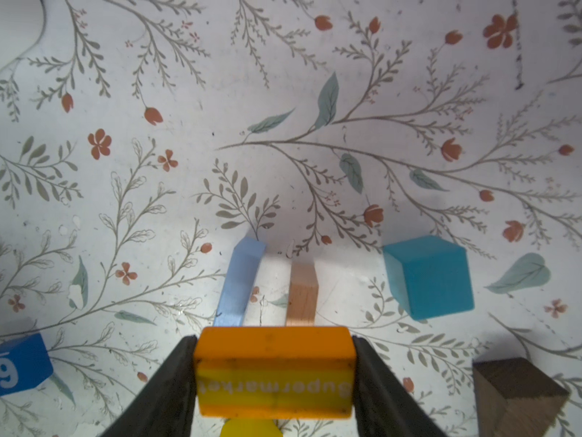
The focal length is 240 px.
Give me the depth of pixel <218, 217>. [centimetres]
14.9

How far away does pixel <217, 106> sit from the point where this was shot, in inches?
5.5

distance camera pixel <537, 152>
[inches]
5.5

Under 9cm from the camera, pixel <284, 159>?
Nope.

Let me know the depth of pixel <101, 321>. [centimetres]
16.0

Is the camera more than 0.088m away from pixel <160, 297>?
Yep.

